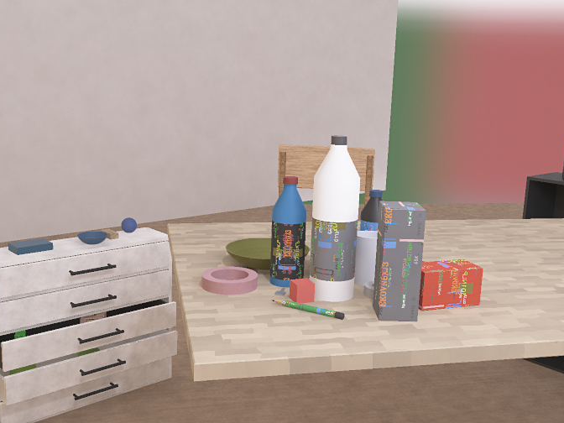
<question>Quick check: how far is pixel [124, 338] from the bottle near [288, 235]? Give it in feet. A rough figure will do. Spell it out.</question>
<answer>Four feet.</answer>
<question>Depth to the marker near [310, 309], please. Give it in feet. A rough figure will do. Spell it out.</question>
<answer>Four feet.</answer>
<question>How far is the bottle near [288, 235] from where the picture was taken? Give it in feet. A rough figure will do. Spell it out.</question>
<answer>Four feet.</answer>
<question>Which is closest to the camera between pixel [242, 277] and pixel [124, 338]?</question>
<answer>Pixel [242, 277].</answer>
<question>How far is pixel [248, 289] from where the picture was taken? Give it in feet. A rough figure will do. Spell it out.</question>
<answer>Four feet.</answer>
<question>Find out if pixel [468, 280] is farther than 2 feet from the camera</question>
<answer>Yes.</answer>
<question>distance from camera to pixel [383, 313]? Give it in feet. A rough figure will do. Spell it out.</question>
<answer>Four feet.</answer>
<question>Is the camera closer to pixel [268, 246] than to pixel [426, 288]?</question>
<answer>No.</answer>
